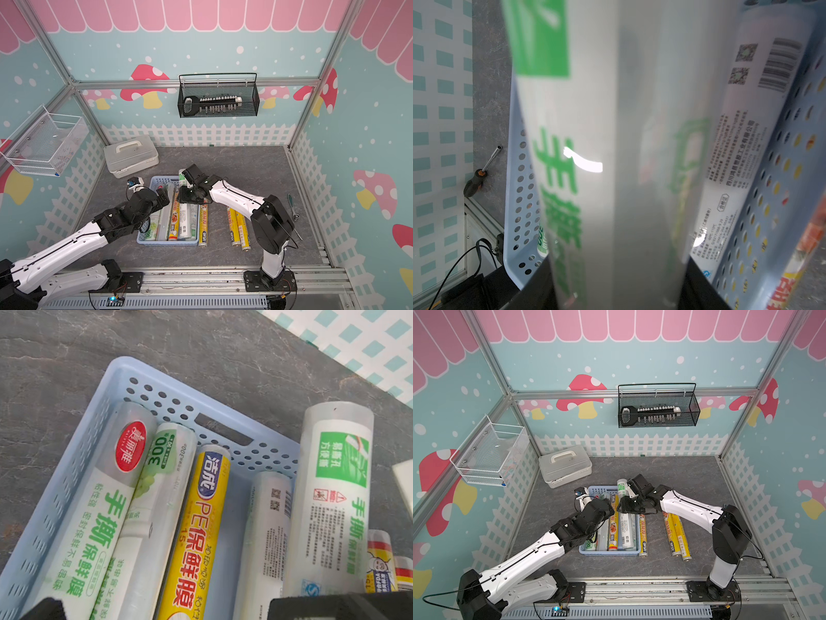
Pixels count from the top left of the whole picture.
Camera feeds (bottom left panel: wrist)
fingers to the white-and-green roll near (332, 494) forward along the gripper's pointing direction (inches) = 3
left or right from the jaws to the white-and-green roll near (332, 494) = right
